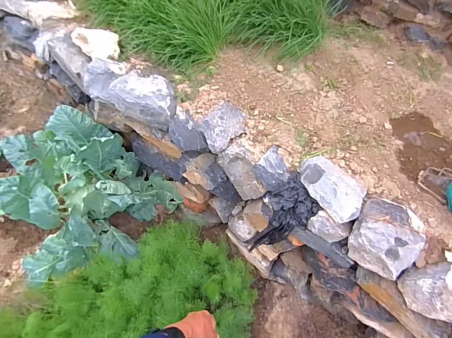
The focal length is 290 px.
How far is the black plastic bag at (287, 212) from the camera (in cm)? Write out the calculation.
Opposite edges: (243, 242), (307, 190)
True span ≈ 27.2 cm
Span in the image = √((307 − 243)² + (242 − 190)²) = 82 px
Depth = focal length × true span ÷ span in the image = 290 × 27.2 ÷ 82 = 96.2 cm
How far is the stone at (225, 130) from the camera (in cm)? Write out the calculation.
Opposite edges: (208, 146), (244, 113)
True span ≈ 17.4 cm
Span in the image = √((244 − 208)² + (146 − 113)²) = 49 px
Depth = focal length × true span ÷ span in the image = 290 × 17.4 ÷ 49 = 103.0 cm
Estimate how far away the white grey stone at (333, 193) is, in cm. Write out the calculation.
Opposite edges: (304, 161), (358, 215)
True span ≈ 23.3 cm
Span in the image = √((358 − 304)² + (215 − 161)²) = 76 px
Depth = focal length × true span ÷ span in the image = 290 × 23.3 ÷ 76 = 88.9 cm
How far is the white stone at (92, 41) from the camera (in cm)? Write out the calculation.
Opposite edges: (72, 40), (118, 45)
True span ≈ 19.4 cm
Span in the image = √((118 − 72)² + (45 − 40)²) = 46 px
Depth = focal length × true span ÷ span in the image = 290 × 19.4 ÷ 46 = 122.3 cm
